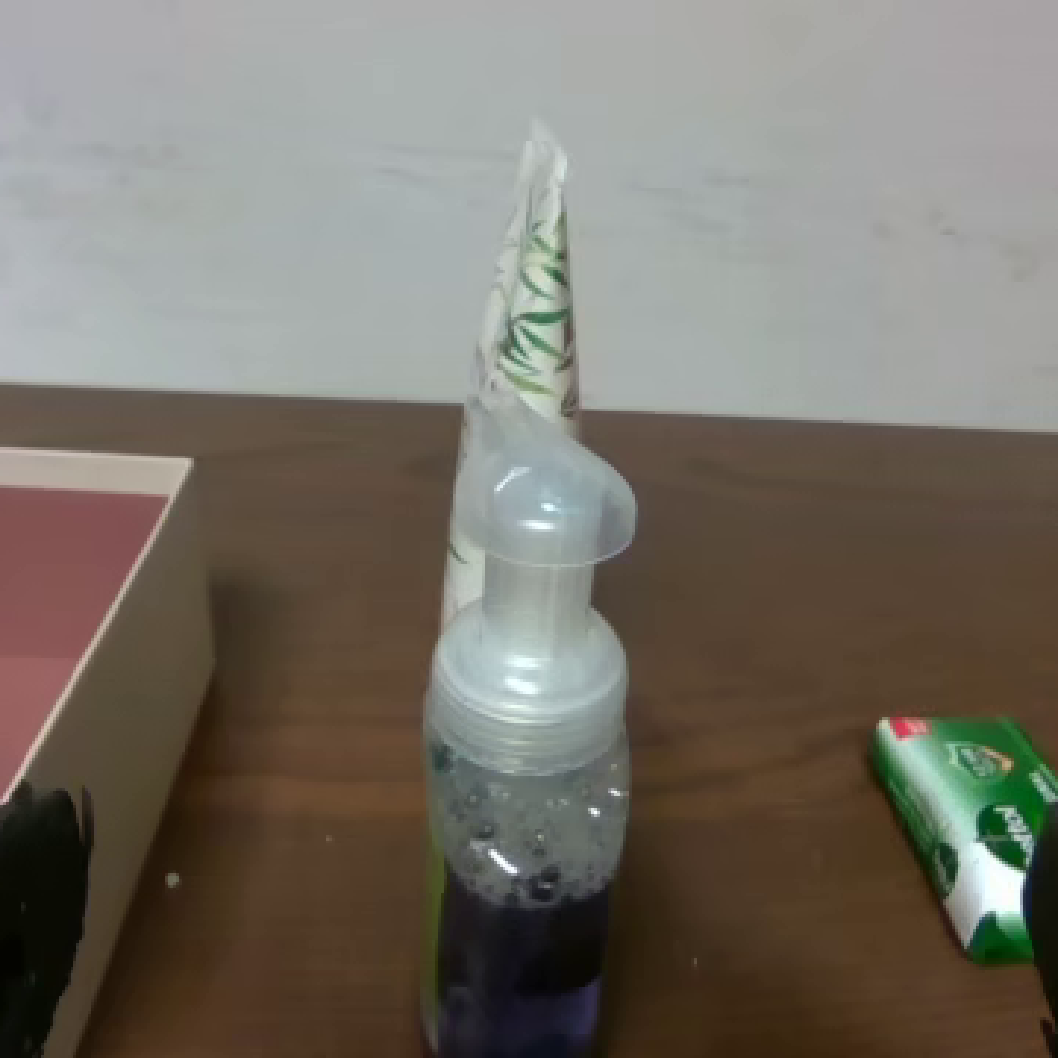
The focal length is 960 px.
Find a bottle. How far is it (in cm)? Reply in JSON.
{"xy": [524, 703], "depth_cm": 18.4}
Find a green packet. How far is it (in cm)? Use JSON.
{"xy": [968, 780], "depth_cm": 31.7}
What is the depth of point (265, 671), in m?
0.379
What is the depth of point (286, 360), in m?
0.591
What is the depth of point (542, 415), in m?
0.258
